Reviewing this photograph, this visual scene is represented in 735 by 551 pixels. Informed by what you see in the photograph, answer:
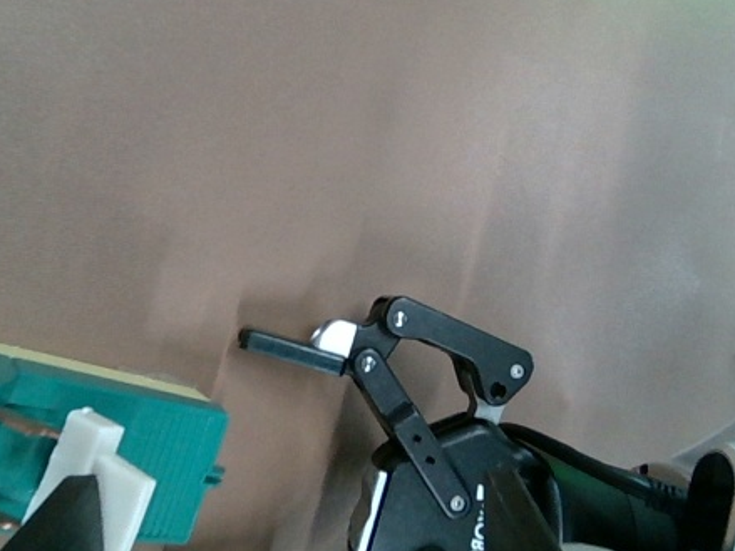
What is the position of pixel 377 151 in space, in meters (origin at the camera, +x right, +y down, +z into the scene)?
(0.004, -0.052, 0.268)

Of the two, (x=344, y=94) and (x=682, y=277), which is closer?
(x=344, y=94)

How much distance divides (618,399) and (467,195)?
17.9 centimetres

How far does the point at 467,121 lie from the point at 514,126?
3.2cm

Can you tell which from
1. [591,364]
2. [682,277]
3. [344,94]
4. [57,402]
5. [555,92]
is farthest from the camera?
[682,277]

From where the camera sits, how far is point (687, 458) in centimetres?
25.7

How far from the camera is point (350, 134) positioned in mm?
259

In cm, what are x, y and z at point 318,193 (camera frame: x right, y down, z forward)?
(-1.9, -3.2, 25.3)

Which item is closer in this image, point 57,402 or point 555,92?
point 57,402

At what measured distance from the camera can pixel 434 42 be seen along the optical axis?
279mm

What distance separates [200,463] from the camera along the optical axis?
0.670ft

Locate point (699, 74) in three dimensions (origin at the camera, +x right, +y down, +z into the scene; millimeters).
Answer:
(209, -127, 411)

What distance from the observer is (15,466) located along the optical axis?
0.549ft

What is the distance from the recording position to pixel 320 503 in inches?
10.75

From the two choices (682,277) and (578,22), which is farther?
(682,277)

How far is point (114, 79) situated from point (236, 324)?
0.10 meters

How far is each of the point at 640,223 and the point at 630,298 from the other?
4.5 centimetres

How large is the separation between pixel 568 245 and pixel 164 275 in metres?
0.22

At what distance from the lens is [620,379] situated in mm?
396

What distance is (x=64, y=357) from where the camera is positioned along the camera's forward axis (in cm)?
20.3

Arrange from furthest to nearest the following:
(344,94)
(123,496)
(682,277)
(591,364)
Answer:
(682,277)
(591,364)
(344,94)
(123,496)

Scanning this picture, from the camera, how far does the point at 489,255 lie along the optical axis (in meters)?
0.32

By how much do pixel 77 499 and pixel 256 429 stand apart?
117mm
